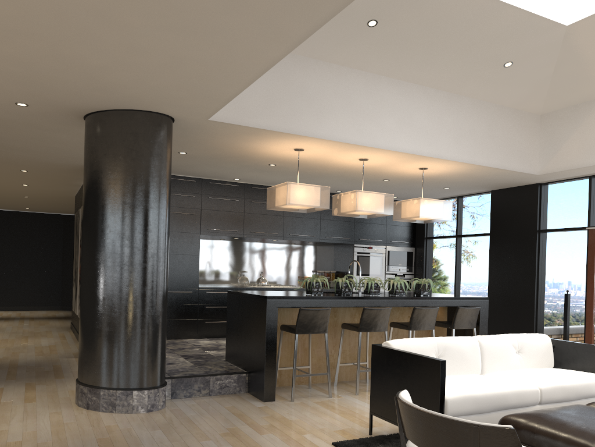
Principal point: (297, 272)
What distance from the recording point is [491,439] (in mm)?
2304

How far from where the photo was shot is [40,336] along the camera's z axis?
937 centimetres

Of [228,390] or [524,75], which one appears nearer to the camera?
[228,390]

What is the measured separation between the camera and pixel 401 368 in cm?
389

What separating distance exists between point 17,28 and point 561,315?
23.6 ft

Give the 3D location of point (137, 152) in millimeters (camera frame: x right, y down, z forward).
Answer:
(-1446, -1087, 4632)

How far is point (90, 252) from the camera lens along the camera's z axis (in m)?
4.74

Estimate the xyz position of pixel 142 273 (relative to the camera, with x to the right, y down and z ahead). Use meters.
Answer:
(-1.40, 0.00, 4.65)

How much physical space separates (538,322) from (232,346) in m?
4.63

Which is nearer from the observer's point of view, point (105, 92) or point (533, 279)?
point (105, 92)

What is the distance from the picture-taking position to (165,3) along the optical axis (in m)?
2.74

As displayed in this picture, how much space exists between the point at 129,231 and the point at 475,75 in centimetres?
427

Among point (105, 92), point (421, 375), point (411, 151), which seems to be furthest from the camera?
point (411, 151)

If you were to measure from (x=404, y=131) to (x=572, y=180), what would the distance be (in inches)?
116

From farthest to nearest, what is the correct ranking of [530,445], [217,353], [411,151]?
[217,353]
[411,151]
[530,445]

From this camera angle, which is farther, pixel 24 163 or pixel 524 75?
pixel 24 163

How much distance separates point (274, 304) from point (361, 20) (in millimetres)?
2867

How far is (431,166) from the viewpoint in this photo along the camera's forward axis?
667 centimetres

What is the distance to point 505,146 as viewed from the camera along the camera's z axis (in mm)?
6696

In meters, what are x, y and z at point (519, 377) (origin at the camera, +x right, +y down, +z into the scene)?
(1.85, 0.87, 4.27)

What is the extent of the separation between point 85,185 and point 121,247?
75cm

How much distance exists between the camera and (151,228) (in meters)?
4.68

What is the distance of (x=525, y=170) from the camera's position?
688 centimetres
